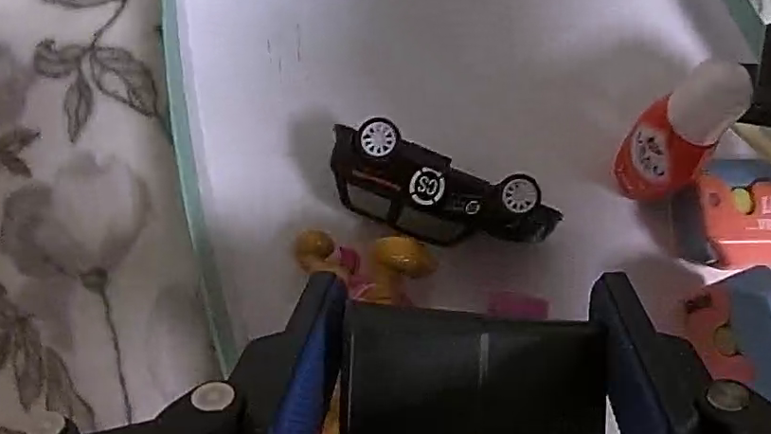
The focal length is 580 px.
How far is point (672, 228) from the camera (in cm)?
20.9
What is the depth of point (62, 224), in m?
0.170
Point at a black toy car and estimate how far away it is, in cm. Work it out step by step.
Location: (396, 181)
Opposite edges: (332, 151), (546, 236)
Size in pixels = sqrt((546 - 332)**2 + (236 - 151)**2) = 230 px
Real size ~ 6.8 cm
Depth = focal length * real size / size in pixels = 580 * 6.8 / 230 = 17.1 cm
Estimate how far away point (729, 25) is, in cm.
24.6
